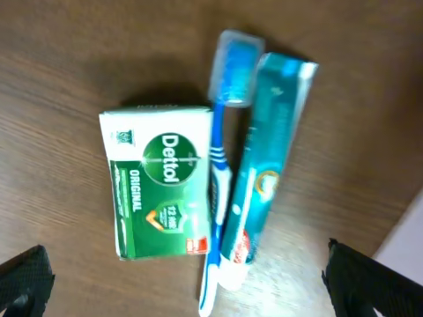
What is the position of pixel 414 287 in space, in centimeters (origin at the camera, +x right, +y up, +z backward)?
(4.6, -2.9, -6.8)

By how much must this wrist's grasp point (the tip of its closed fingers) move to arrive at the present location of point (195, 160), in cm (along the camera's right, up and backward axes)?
(-0.1, 3.3, -5.6)

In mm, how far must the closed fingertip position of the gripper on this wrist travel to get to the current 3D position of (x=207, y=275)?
109

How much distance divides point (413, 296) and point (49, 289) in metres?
0.102

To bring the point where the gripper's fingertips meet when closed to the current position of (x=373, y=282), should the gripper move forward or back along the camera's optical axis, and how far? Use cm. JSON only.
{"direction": "back", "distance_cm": 2.0}

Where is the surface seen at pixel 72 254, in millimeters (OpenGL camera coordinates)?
(-96, -66, -189)

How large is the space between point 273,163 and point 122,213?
88mm

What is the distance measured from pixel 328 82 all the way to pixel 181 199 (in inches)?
4.23

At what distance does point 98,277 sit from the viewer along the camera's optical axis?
7.72 inches

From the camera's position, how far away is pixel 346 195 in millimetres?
194

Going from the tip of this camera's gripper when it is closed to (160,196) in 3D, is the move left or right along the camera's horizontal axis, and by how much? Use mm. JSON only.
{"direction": "left", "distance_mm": 20}

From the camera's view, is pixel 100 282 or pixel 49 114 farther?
pixel 100 282

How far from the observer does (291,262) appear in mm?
207

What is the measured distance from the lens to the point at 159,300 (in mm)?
207

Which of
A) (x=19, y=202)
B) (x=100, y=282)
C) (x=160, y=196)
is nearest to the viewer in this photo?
(x=160, y=196)

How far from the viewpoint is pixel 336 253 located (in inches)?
3.64

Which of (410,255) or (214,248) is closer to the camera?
(214,248)

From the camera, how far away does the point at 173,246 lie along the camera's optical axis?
164mm

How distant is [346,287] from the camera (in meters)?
0.087

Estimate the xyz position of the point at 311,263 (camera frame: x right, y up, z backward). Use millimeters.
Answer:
(71, -75, -208)

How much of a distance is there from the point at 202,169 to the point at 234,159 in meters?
0.030

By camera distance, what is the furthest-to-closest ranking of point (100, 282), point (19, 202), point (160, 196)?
point (100, 282)
point (19, 202)
point (160, 196)

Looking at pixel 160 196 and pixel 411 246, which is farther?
pixel 411 246

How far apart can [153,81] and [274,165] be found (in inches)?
3.27

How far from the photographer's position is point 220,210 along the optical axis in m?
0.177

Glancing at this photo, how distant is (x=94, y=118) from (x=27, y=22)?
0.202ft

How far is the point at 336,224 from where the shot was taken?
20.0 centimetres
